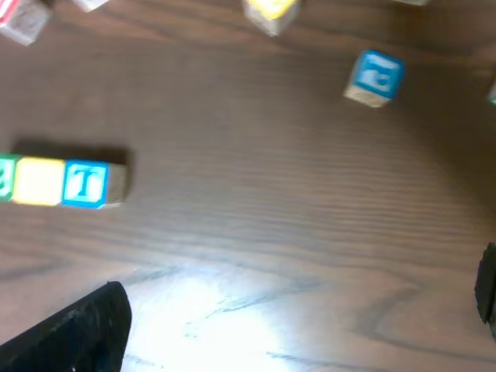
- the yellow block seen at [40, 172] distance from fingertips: 0.23 metres.
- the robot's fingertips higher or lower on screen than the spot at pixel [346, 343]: Higher.
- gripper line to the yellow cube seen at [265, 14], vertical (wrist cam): 0.07 metres up.
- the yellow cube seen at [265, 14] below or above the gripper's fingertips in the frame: Above.
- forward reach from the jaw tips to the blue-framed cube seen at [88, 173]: 0.14 metres.
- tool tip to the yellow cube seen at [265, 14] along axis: 0.21 metres.
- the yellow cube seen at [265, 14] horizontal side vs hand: Left.
